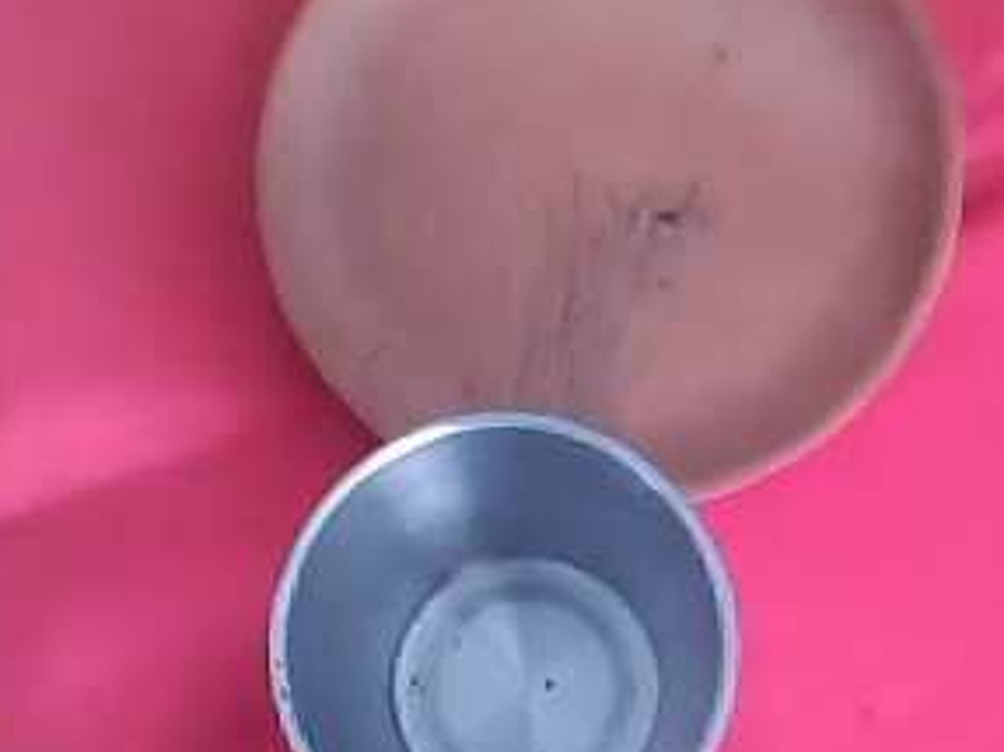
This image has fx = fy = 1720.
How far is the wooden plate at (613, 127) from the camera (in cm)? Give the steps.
Physical size ≈ 14.9 cm
Opposite edges: (272, 91), (956, 215)
Apparent size = sqrt((956 - 272)^2 + (215 - 91)^2) = 695 px
Depth = focal length * physical size / apparent size = 1720 * 14.9 / 695 = 36.9 cm
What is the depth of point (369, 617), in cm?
33.9
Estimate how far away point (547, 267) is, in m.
0.374
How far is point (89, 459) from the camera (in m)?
0.376
